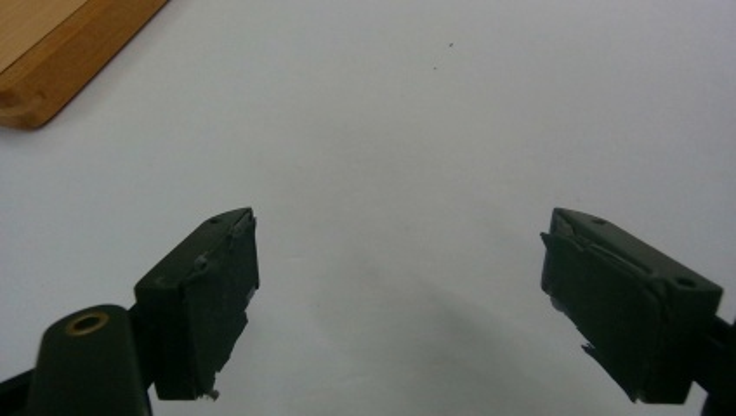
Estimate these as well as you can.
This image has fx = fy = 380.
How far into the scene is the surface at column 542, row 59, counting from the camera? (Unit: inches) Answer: 8.1 in
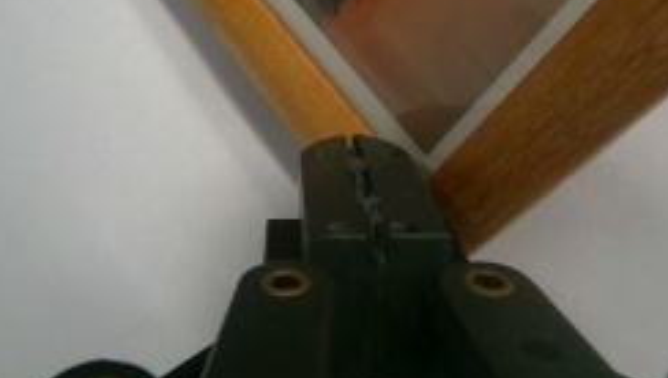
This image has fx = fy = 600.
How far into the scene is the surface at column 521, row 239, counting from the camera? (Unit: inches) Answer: 5.0 in
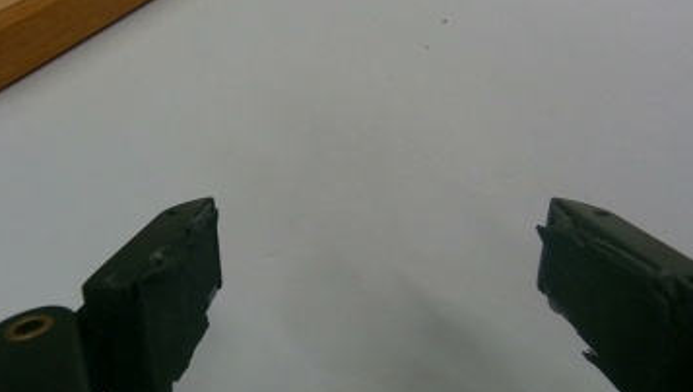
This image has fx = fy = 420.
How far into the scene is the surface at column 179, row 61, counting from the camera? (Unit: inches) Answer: 7.1 in
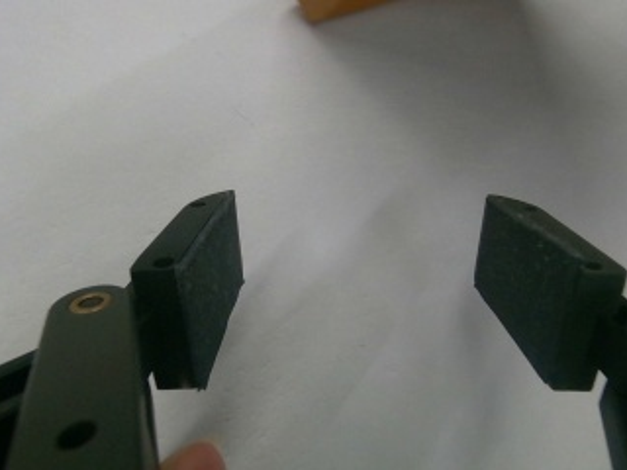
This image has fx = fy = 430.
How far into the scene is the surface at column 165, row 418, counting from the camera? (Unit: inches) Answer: 4.1 in
